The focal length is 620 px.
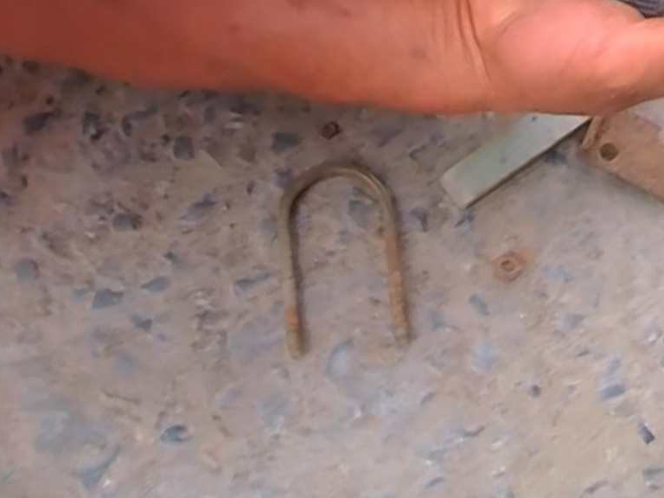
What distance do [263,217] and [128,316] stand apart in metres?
0.109

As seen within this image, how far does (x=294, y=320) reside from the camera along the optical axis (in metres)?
0.393

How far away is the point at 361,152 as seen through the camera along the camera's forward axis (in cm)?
43.8

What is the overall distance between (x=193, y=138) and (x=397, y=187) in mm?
148

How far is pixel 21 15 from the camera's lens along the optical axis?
27.1 cm

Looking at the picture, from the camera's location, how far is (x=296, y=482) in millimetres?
371

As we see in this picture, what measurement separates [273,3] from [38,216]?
0.824ft

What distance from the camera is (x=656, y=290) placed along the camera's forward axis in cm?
39.8

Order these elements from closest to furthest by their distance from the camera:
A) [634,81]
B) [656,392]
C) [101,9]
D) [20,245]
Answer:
1. [634,81]
2. [101,9]
3. [656,392]
4. [20,245]

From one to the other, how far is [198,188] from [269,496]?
208mm

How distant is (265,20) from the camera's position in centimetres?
28.1

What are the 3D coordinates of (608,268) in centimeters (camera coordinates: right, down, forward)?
(17.9, 1.3, 40.3)

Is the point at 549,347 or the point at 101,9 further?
the point at 549,347

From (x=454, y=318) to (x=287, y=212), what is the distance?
131 mm

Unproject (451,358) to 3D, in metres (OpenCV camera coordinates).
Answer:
(0.075, 0.068, 0.389)

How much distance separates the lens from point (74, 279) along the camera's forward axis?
41.5 centimetres

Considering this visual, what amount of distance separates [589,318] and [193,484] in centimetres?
26.5

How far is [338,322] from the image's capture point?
0.401 metres

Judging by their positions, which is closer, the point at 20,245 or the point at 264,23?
the point at 264,23

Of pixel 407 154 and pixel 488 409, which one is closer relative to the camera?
pixel 488 409

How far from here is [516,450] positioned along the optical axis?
1.221 feet

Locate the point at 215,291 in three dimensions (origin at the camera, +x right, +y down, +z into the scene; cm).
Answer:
(-7.6, 2.8, 41.0)

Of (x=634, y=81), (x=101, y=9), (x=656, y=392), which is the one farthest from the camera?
(x=656, y=392)
